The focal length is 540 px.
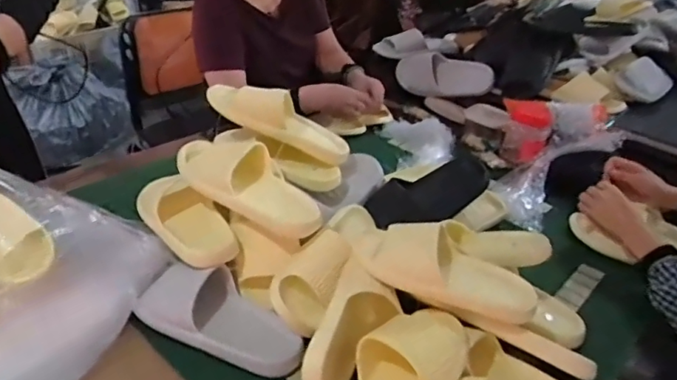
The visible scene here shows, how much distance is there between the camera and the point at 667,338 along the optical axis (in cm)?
92.2

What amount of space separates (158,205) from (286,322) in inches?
11.15

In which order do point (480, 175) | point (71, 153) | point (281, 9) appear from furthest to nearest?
point (71, 153) > point (281, 9) > point (480, 175)

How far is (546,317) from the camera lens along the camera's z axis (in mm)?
825

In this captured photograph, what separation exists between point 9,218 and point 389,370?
1.836 ft

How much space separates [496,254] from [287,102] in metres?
0.435

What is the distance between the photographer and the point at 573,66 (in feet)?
5.752

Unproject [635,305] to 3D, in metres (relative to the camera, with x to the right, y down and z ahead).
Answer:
(0.507, 0.196, 0.948)

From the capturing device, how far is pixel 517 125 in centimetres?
137.4

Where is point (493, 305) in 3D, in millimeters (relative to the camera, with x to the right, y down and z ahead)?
(193, 143, 691)

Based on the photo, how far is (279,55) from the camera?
155.0 cm

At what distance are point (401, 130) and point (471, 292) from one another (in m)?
0.819

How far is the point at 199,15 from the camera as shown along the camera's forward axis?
57.70 inches

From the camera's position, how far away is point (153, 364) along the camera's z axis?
699 millimetres

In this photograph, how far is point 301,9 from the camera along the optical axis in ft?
5.347

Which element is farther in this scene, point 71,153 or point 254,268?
point 71,153

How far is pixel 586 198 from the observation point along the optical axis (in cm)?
106.8

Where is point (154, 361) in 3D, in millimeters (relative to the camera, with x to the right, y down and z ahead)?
(-234, 217, 701)

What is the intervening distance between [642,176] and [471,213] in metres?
0.384

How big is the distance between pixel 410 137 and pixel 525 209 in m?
0.379

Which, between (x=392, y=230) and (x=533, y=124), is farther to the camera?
(x=533, y=124)

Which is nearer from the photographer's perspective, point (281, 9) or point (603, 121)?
point (603, 121)

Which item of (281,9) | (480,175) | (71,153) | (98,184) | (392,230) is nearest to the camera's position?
(392,230)
